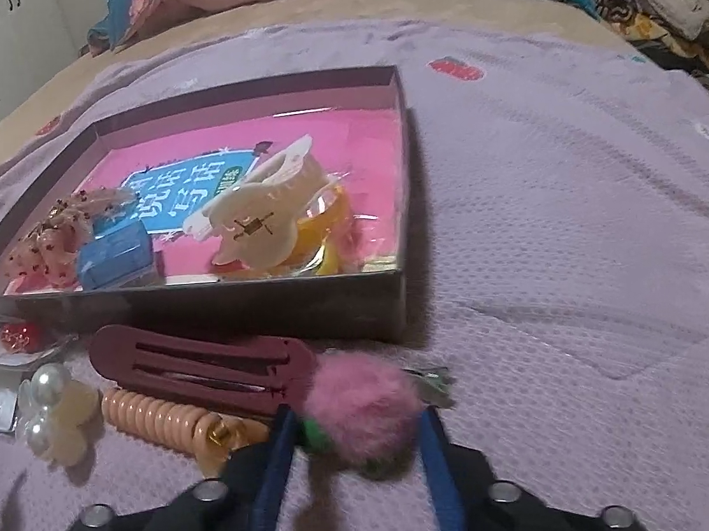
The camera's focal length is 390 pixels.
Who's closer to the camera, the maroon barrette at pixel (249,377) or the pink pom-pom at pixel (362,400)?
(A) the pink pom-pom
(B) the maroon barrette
A
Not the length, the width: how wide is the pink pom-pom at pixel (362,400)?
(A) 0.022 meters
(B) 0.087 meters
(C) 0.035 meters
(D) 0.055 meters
C
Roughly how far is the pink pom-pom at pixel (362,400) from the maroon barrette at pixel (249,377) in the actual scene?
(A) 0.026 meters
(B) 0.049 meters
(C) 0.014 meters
B
